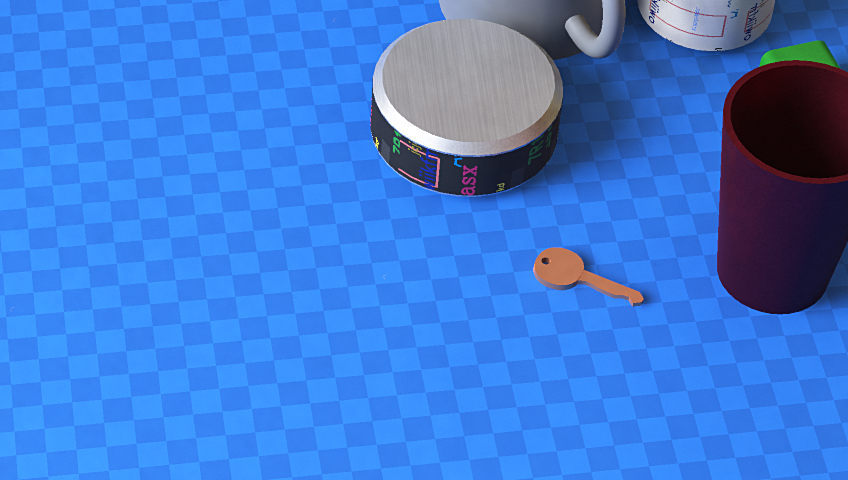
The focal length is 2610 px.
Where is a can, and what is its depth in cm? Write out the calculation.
Position in the image: (466, 107)
Opposite edges: (371, 108), (561, 108)
Span in the image = 561 − 371 = 190 px
Actual span ≈ 8.4 cm
Depth = focal length × actual span / span in the image = 2610 × 8.4 / 190 = 115.4 cm
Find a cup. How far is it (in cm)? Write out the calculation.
Position in the image: (771, 207)
Opposite edges: (782, 61), (782, 313)
Span in the image = 313 − 61 = 252 px
Actual span ≈ 11.1 cm
Depth = focal length × actual span / span in the image = 2610 × 11.1 / 252 = 115.0 cm
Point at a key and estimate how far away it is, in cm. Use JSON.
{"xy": [573, 273], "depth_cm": 112.9}
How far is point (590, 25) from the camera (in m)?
1.214
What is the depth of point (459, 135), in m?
1.136
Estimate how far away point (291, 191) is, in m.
1.157
